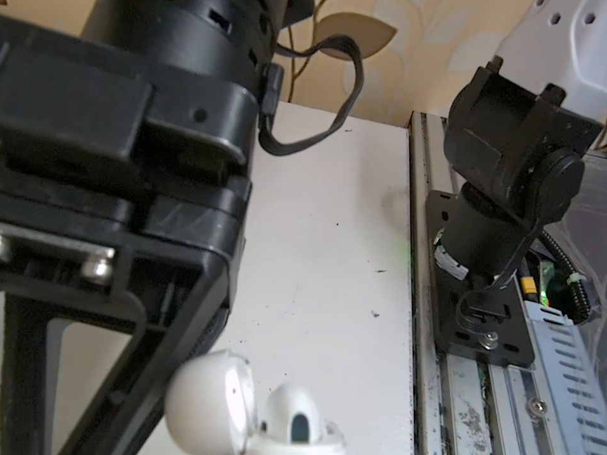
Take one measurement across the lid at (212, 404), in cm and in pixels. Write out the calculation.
True size ≈ 1.9 cm
Edges: (164, 404), (254, 404)
Size in pixels = 254 − 164 = 90 px
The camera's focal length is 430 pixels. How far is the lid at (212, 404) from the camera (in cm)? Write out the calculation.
Distance from the camera = focal length × true size ÷ size in pixels = 430 × 1.9 ÷ 90 = 9.1 cm
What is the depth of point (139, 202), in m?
0.092
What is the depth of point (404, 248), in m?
0.390
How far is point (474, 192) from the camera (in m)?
0.322
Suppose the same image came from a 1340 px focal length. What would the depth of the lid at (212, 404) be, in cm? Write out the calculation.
Distance from the camera = focal length × true size ÷ size in pixels = 1340 × 1.9 ÷ 90 = 28.3 cm
